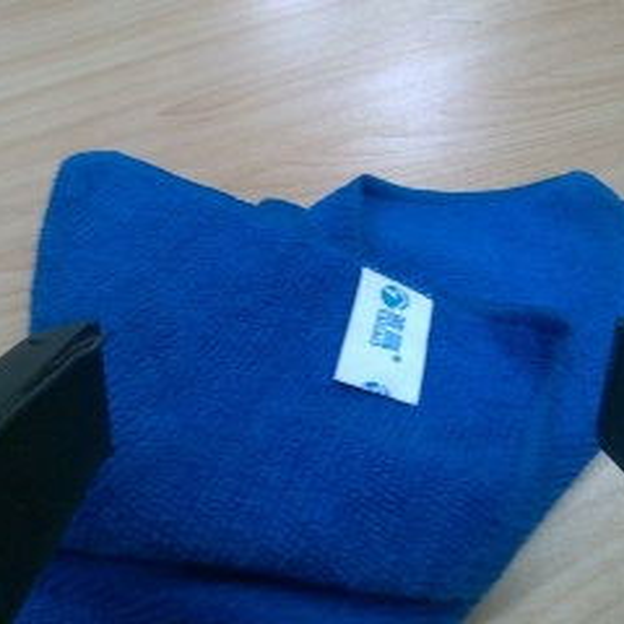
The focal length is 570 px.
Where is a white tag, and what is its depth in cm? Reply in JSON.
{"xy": [380, 362], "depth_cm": 15.5}
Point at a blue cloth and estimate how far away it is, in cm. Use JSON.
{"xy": [297, 482], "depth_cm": 12.3}
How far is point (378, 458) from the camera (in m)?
0.129
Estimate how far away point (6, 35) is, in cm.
28.3
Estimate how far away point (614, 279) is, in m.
0.174
